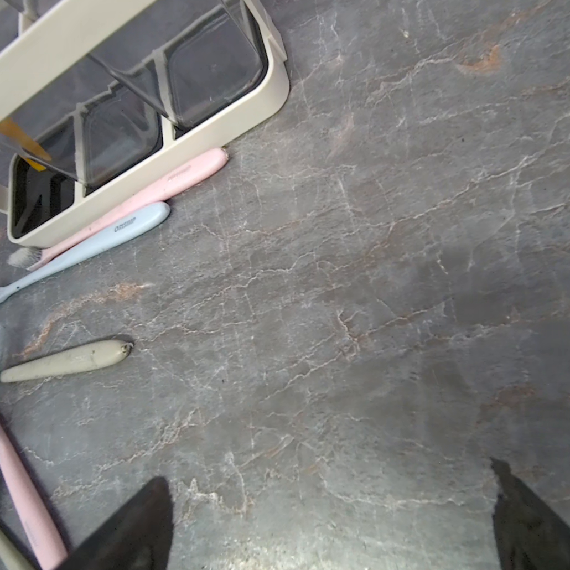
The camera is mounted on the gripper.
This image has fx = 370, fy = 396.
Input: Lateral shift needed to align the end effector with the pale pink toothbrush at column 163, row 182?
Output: Approximately 10.9 centimeters to the left.
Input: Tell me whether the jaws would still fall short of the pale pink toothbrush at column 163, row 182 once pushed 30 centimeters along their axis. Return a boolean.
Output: False
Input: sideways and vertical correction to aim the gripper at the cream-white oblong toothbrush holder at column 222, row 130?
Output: Slide 6.7 centimeters to the left and 6.8 centimeters up.
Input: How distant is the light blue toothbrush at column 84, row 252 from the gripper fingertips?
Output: About 24.5 centimeters from the light blue toothbrush at column 84, row 252.
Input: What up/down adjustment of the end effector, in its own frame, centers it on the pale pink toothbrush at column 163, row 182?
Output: In the gripper frame, the vertical correction needed to align with the pale pink toothbrush at column 163, row 182 is 3.9 centimeters up.
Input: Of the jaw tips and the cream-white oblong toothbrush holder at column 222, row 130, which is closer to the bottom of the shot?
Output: The jaw tips are nearer the bottom of the shot than the cream-white oblong toothbrush holder at column 222, row 130.
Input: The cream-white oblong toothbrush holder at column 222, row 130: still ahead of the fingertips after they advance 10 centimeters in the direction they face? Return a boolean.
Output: True
